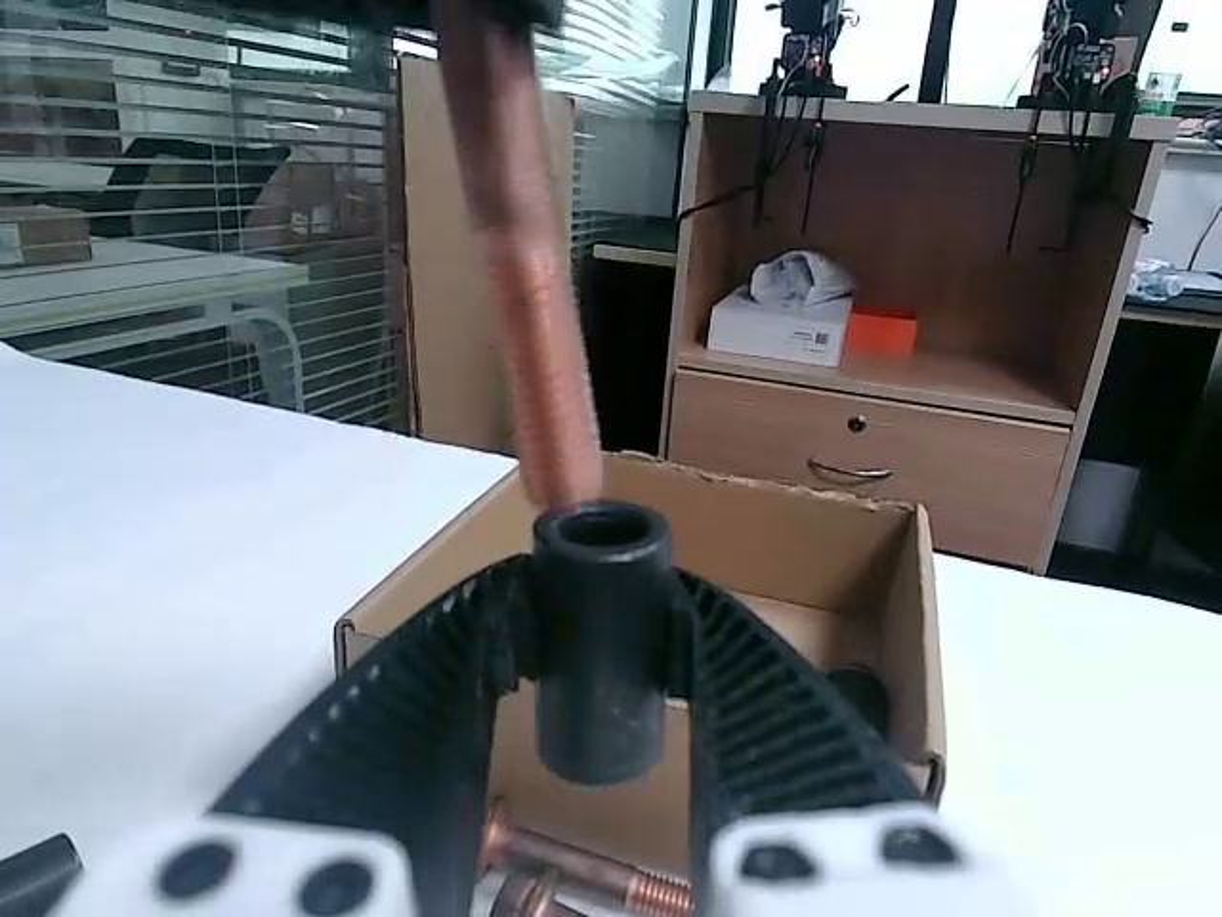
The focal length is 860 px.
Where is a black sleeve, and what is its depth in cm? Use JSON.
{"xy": [602, 640], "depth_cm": 11.8}
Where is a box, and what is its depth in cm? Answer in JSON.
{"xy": [802, 526], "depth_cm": 31.4}
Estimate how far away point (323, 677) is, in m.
0.275
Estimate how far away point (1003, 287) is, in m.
1.043
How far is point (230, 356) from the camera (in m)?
0.930
